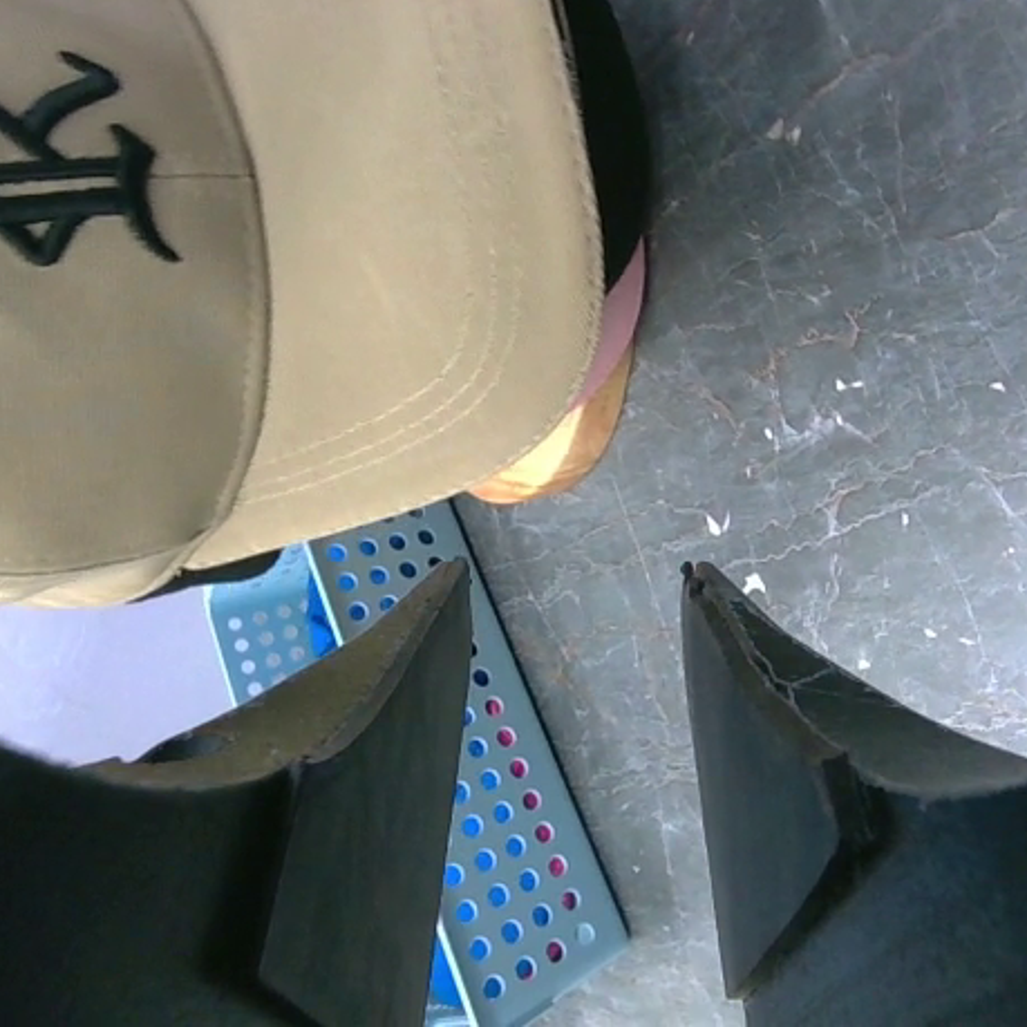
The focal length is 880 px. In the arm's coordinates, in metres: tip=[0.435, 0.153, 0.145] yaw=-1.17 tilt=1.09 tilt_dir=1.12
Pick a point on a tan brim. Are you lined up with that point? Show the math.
Tan brim: at (424, 186)
Going straight down, the gripper lands at: (967, 508)
Offset right in the image ≈ -0.054 m
Offset up in the image ≈ 0.074 m
Image right, in the arm's axes = (cos(yaw), sin(yaw)) = (cos(-1.17), sin(-1.17)) = (0.390, -0.921)
Image up, in the arm's axes = (-sin(yaw), cos(yaw)) = (0.921, 0.390)
Move = offset right × image right + offset up × image up = -0.054 × (0.390, -0.921) + 0.074 × (0.921, 0.390) = (0.047, 0.079) m
New position = tip + move = (0.435, 0.153) + (0.047, 0.079) = (0.482, 0.232) m
Distance to move = √(0.047² + 0.079²) = 0.092 m
Lined up (within 0.02 m)? 0.092 ≥ 0.02, so no
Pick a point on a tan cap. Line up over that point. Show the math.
Tan cap: at (236, 242)
Going straight down, the gripper lands at: (967, 508)
Offset right in the image ≈ -0.079 m
Offset up in the image ≈ 0.063 m
Image right, in the arm's axes = (cos(yaw), sin(yaw)) = (cos(-1.17), sin(-1.17)) = (0.390, -0.921)
Image up, in the arm's axes = (-sin(yaw), cos(yaw)) = (0.921, 0.390)
Move = offset right × image right + offset up × image up = -0.079 × (0.390, -0.921) + 0.063 × (0.921, 0.390) = (0.027, 0.097) m
New position = tip + move = (0.435, 0.153) + (0.027, 0.097) = (0.462, 0.250) m
Distance to move = √(0.027² + 0.097²) = 0.101 m
Lined up already (within 0.02 m)? 0.101 ≥ 0.02, so no
